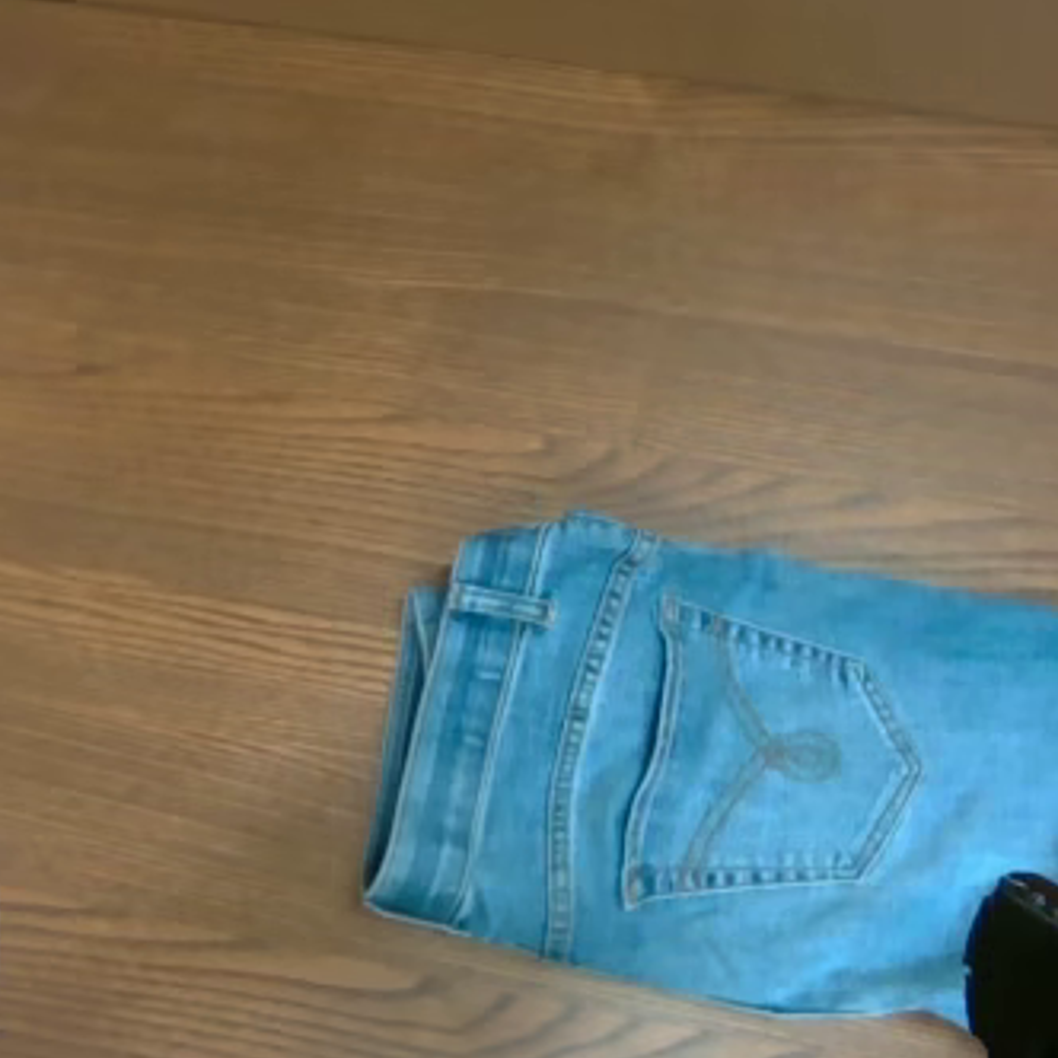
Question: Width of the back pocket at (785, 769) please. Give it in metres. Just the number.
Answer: 0.12

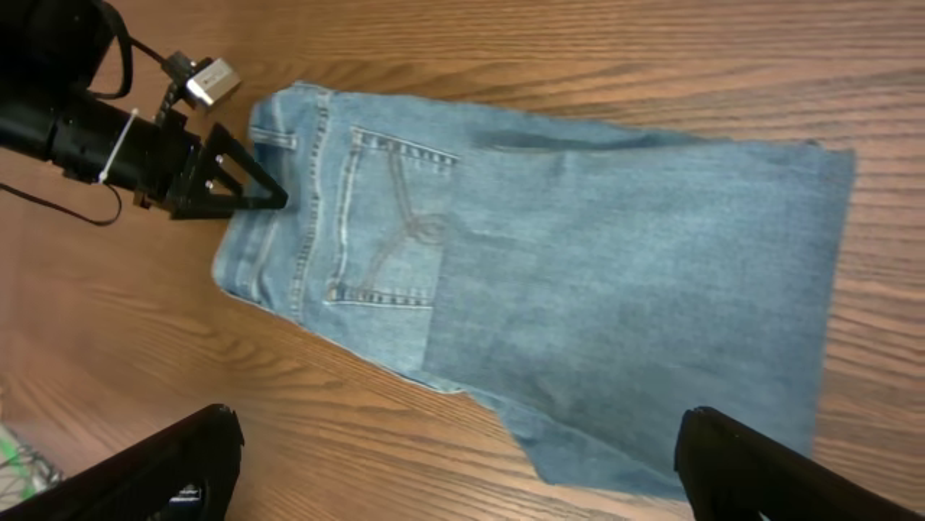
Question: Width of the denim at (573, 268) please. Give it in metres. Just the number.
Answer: 0.22

